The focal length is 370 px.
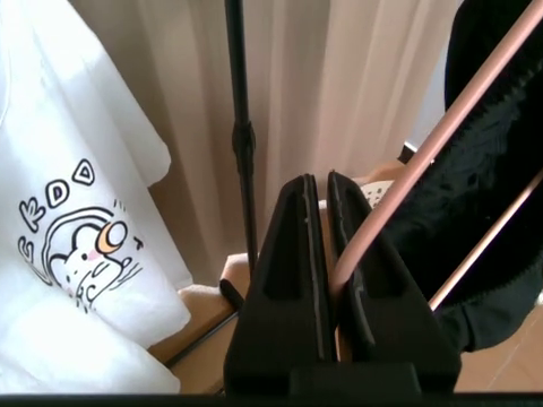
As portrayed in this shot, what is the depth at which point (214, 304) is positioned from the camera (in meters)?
1.218

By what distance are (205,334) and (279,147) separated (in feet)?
2.004

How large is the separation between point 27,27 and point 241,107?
9.33 inches

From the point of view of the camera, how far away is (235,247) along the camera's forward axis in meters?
1.185

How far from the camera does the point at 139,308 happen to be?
69.2 cm

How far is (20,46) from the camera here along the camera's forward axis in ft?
1.170

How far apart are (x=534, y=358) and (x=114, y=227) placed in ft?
4.260

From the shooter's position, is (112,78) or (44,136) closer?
(44,136)

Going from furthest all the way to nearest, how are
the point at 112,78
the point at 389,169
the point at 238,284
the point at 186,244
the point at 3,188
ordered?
the point at 389,169 > the point at 238,284 > the point at 186,244 > the point at 112,78 > the point at 3,188

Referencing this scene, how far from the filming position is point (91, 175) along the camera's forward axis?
18.55 inches

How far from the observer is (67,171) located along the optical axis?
0.436 m

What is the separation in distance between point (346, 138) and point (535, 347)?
92.3cm

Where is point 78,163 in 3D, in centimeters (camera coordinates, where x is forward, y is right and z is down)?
(45.0, -22.7, -4.8)

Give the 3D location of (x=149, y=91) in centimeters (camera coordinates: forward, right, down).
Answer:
(61.1, -19.6, -18.3)

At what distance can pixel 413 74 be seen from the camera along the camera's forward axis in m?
1.296

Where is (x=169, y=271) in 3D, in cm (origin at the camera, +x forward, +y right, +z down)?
(78.1, -21.1, 14.2)

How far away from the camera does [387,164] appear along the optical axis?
166.3cm

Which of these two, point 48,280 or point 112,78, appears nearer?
point 48,280

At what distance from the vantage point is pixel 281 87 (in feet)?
2.785

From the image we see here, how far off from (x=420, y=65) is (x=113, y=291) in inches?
47.74

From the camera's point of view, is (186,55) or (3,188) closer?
(3,188)

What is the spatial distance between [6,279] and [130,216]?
246 mm

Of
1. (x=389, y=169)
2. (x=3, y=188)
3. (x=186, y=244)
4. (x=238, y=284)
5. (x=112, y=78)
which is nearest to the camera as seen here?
(x=3, y=188)
